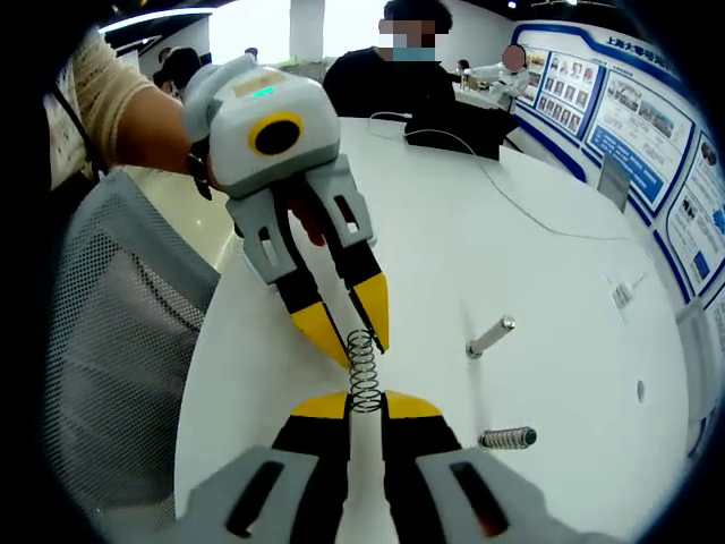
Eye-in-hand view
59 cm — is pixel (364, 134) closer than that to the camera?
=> yes
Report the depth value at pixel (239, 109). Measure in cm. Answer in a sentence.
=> Its depth is about 7.3 cm.
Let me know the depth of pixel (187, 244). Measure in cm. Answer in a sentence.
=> The depth is 18.6 cm.
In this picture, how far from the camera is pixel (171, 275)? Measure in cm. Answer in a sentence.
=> The depth is 17.2 cm.
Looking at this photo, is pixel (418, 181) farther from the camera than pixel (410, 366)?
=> yes
